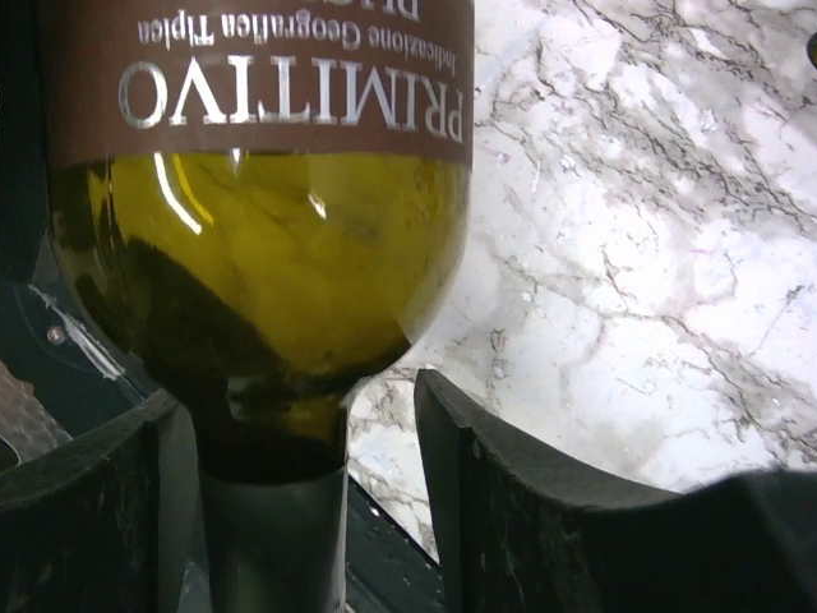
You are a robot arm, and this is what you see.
Prompt: Report fingertip-to-bottle at (258,120) range. Use millimetres.
Response: 83 millimetres

